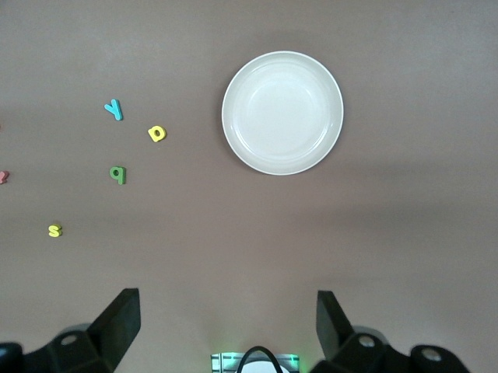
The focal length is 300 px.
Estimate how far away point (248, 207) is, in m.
0.564
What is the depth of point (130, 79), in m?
0.503
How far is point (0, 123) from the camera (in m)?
0.533
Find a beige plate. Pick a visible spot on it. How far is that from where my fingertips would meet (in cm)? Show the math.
Where the fingertips would meet: pixel (231, 297), depth ≈ 16.4 cm
Beige plate: pixel (282, 113), depth ≈ 50.8 cm
Forward = object depth − fingertip depth = 50.8 − 16.4 = 34.4 cm
Right of the fingertips ≈ 6.5 cm
Down from the fingertips ≈ -18.5 cm
Distance = √(forward² + right² + down²) = √(34.4² + 6.5² + (-18.5)²) = 39.6 cm
